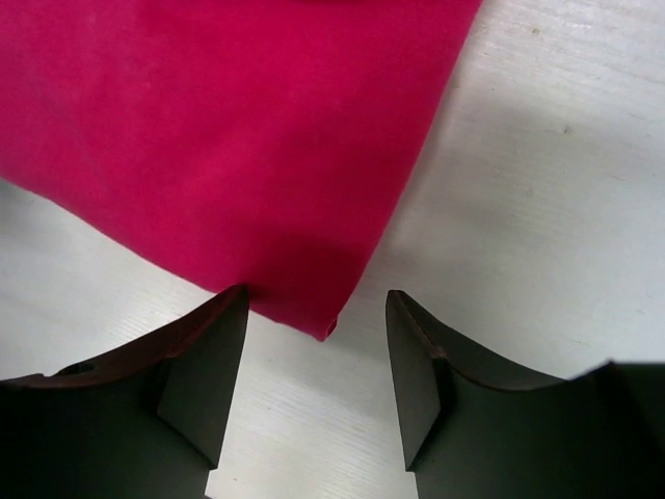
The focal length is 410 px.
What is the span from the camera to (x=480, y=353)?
0.09 meters

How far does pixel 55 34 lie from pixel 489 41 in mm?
153

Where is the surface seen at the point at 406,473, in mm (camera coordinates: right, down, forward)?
(38, 112, 209)

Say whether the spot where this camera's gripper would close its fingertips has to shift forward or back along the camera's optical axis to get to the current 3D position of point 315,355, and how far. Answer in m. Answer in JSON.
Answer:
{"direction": "forward", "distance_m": 0.043}

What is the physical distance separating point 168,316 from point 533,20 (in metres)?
0.20

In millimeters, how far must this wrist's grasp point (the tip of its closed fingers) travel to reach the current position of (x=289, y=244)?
26

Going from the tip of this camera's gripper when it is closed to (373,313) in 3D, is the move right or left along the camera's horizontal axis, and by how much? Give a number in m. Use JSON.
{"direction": "right", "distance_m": 0.023}

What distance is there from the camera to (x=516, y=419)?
0.167 ft

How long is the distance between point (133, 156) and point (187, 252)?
0.144ft

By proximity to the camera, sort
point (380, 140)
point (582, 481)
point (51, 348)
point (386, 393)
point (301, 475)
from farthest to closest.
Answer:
1. point (51, 348)
2. point (301, 475)
3. point (386, 393)
4. point (380, 140)
5. point (582, 481)

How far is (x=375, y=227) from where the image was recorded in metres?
0.15

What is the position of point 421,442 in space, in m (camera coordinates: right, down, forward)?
(0.021, 0.044, 0.095)

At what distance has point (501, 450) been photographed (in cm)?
5.9

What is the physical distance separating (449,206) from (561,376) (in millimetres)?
82

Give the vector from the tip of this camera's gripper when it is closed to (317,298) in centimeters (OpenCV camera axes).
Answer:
(0.0, 0.1, 2.0)

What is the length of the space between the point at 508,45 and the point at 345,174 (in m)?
0.06

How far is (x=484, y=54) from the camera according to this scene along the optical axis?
0.389ft

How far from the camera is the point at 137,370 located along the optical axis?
7.5 cm

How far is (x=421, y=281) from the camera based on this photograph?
0.16 meters

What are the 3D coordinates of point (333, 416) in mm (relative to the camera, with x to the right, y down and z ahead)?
(0, 82, 207)

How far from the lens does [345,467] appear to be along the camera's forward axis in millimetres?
223

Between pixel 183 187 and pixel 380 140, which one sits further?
pixel 183 187

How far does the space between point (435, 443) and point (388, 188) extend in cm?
8.6

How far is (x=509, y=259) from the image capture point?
0.470 ft

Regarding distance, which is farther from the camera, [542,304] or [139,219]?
[139,219]

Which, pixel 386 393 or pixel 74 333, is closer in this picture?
pixel 386 393

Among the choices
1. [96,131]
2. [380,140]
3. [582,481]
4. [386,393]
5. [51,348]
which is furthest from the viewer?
[51,348]
